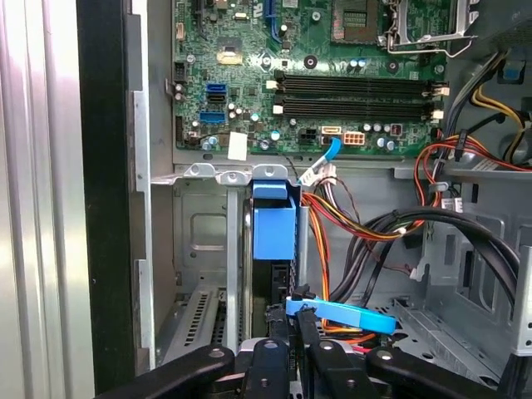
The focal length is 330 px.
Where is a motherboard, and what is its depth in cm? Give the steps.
Position in the image: (293, 74)
Opposite edges: (173, 75), (444, 79)
Apparent size = √((444 - 173)² + (79 - 75)²) = 271 px
Actual size ≈ 24.6 cm
Depth = focal length · actual size / apparent size = 330 · 24.6 / 271 = 30.0 cm
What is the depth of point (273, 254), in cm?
16.8
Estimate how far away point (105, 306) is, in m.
0.15
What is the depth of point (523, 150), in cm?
31.5
